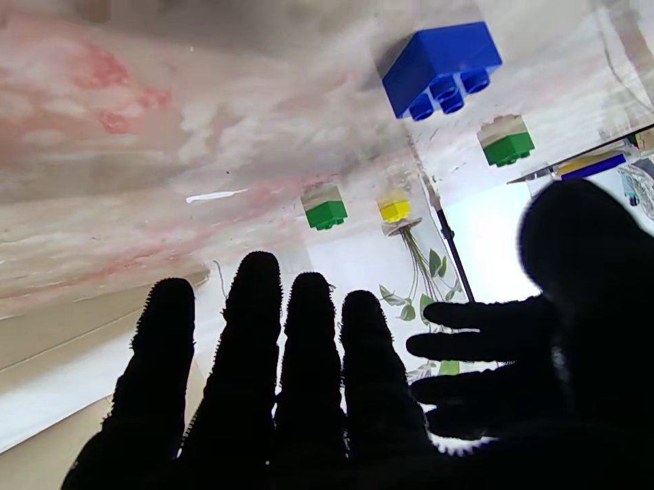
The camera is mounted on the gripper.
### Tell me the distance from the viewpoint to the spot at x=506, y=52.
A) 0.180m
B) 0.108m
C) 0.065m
A)

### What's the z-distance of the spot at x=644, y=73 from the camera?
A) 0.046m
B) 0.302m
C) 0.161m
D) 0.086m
B)

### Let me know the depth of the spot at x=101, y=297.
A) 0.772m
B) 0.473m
B)

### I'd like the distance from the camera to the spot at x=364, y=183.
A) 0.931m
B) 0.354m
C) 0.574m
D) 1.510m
B)

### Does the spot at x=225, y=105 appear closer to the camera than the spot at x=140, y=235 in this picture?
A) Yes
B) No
A)

